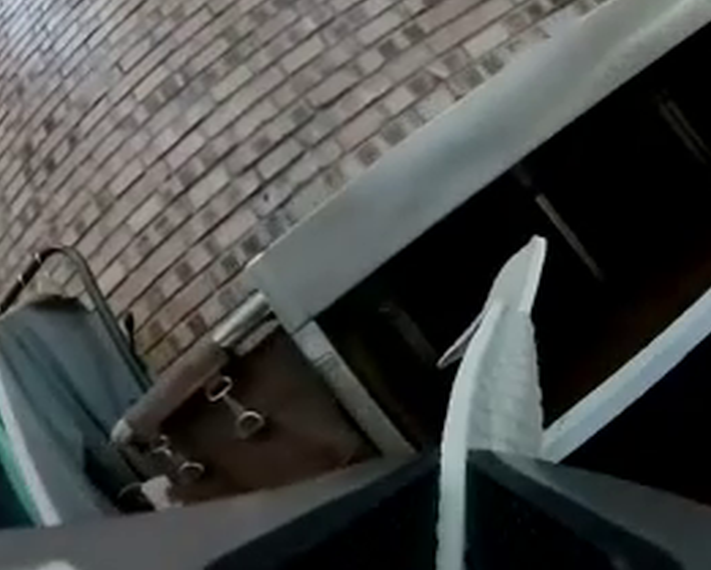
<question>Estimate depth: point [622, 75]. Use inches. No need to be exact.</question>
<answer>Around 13 inches</answer>
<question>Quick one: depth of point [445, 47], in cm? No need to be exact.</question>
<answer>Around 85 centimeters</answer>
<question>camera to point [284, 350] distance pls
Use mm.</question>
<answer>Around 428 millimeters</answer>
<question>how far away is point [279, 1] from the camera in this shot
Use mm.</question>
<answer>Around 949 millimeters</answer>
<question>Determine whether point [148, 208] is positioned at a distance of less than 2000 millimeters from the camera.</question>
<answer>Yes</answer>
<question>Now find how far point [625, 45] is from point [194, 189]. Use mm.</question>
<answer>Around 950 millimeters</answer>
